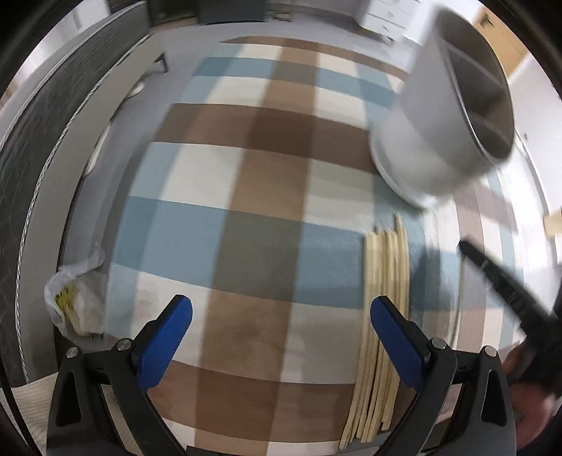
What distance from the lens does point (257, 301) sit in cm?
15.3

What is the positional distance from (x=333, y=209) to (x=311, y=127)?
0.09 m

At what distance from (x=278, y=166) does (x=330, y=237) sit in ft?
0.25

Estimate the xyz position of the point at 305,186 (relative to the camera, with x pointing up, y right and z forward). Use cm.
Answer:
(4.5, 2.1, 18.1)

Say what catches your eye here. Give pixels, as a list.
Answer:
- crumpled clear bag (75, 302)

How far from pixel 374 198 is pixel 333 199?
4.2cm

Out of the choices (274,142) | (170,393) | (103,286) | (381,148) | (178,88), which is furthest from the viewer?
(178,88)

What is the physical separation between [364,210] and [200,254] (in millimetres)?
142

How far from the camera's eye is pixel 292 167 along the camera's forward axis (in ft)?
0.61

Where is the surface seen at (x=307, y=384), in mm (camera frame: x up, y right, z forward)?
(-112, 21, 138)

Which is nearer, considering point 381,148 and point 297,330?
point 297,330

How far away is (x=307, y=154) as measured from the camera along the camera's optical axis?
19.1 cm

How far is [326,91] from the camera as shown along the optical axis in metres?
0.22

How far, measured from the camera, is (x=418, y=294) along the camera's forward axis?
0.539 ft

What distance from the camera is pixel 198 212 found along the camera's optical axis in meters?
0.17

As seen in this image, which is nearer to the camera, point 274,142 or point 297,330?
point 297,330

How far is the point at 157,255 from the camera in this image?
15.4cm

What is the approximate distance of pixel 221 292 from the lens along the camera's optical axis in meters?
0.15
